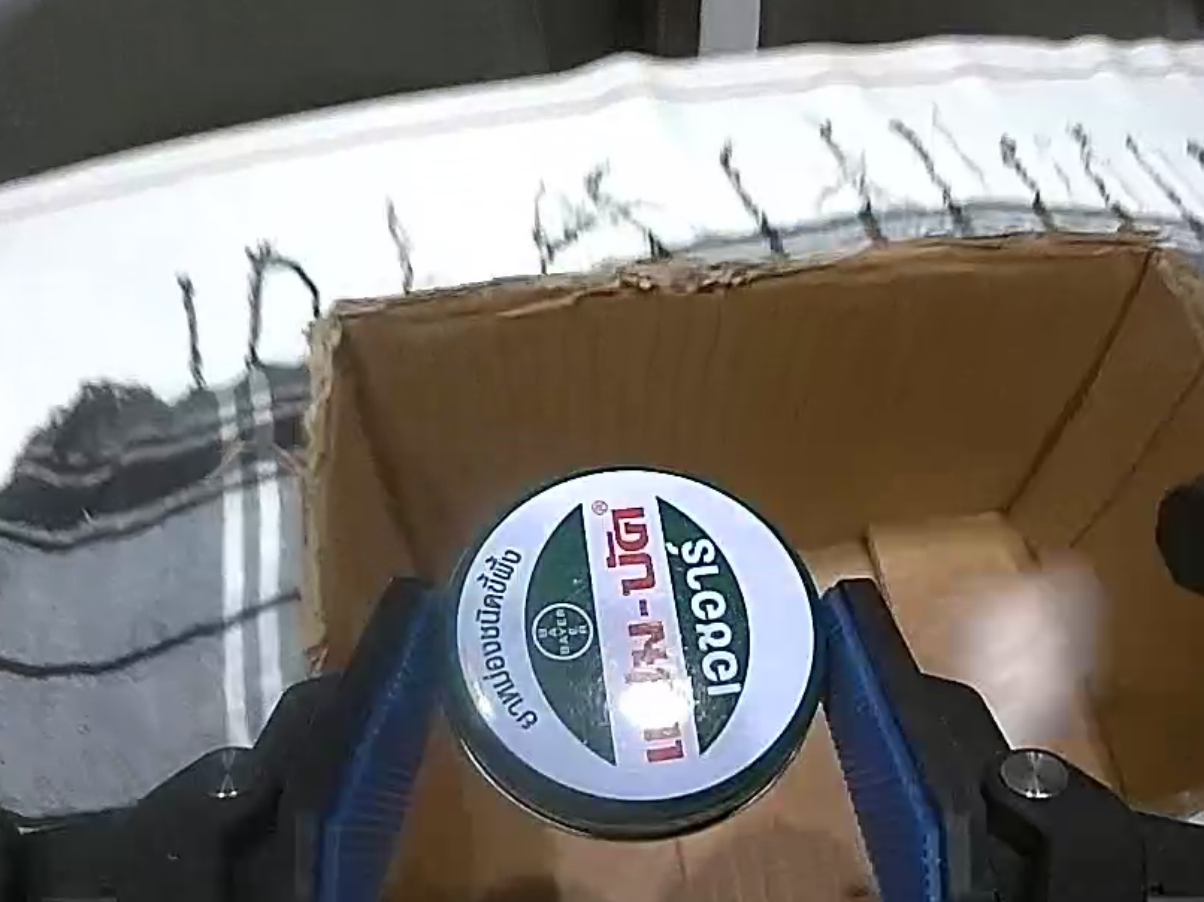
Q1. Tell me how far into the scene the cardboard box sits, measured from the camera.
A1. approximately 27.7 cm

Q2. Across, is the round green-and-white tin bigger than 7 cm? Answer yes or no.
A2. no

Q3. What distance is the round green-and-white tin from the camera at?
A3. approximately 10.4 cm

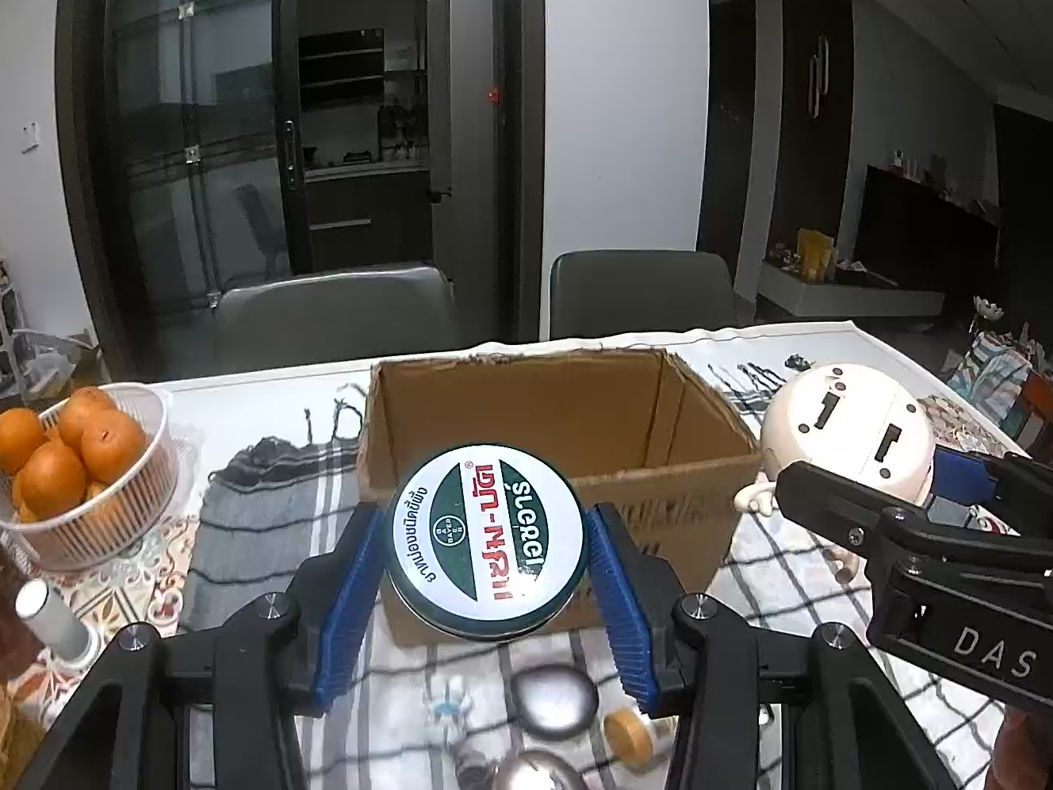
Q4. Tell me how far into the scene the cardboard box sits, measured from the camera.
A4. approximately 40.9 cm

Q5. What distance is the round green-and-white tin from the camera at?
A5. approximately 10.3 cm

